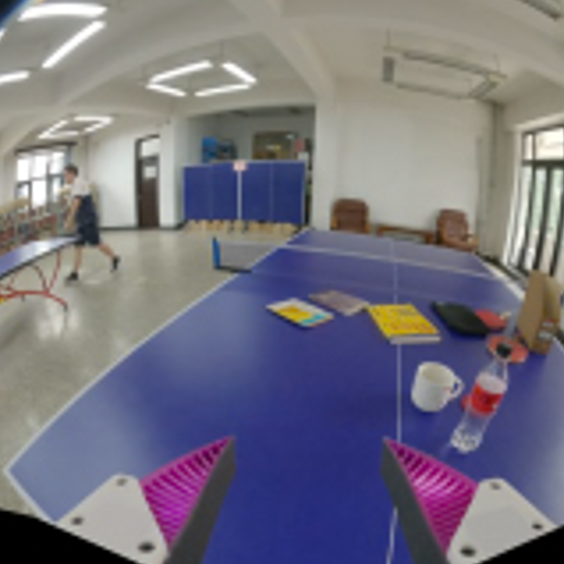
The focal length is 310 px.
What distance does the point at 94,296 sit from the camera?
3.77m

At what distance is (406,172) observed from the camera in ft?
19.09

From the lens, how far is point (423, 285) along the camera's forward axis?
4.850 ft

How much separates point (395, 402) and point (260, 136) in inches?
334.50

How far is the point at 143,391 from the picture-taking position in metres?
0.69

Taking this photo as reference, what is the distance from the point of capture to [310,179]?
6.49 m

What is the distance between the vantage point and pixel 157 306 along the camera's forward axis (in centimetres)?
338.9

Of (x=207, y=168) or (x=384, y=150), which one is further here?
(x=207, y=168)

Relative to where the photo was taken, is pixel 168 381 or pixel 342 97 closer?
pixel 168 381

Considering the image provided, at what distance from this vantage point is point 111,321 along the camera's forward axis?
3037 millimetres

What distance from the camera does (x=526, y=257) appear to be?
172.13 inches

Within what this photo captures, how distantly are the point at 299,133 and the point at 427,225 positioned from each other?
13.464ft

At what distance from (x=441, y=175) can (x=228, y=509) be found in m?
6.77

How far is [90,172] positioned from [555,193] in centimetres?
1150.3

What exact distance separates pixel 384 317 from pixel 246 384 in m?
0.58

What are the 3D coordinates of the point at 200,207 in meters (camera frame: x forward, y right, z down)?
(7.178, -1.969, -1.829)

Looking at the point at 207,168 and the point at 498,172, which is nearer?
the point at 498,172

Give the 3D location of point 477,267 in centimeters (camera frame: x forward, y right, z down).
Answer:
(195.7, 141.6, -15.0)

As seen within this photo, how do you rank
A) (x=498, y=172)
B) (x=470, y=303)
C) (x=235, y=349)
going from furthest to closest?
(x=498, y=172), (x=470, y=303), (x=235, y=349)

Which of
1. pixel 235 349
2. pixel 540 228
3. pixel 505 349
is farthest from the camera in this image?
pixel 540 228

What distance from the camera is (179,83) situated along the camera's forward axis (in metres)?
5.40

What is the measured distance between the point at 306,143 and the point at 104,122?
5553 millimetres

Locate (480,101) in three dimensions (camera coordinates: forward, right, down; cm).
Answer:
(476.4, 408.6, -417.8)
